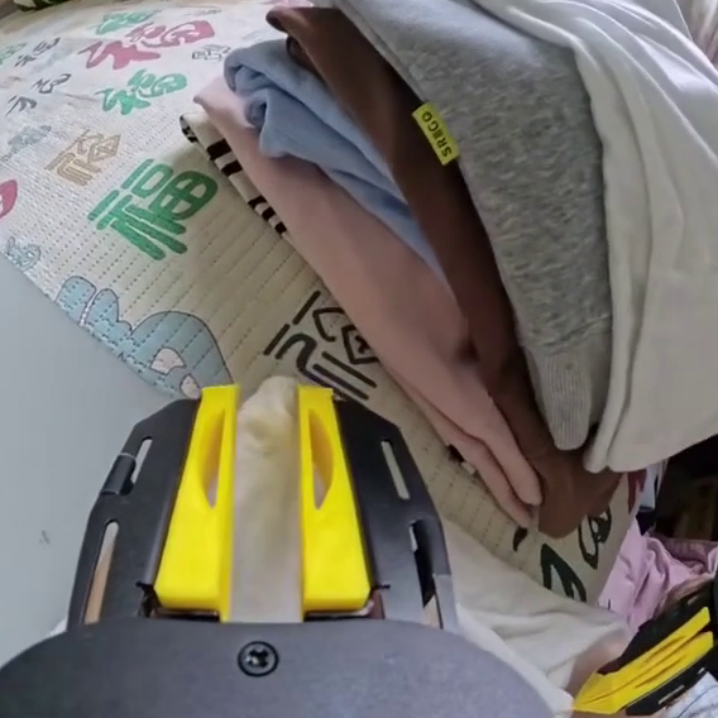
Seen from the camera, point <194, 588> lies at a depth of 5.3cm.
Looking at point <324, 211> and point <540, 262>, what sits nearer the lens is point <540, 262>.
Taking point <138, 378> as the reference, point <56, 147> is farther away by 5.9cm.
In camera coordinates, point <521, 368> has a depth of 20.3cm.
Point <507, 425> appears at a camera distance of 21.4cm.
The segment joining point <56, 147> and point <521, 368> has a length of 49.0cm.
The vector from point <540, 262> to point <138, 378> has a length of 23.8cm.
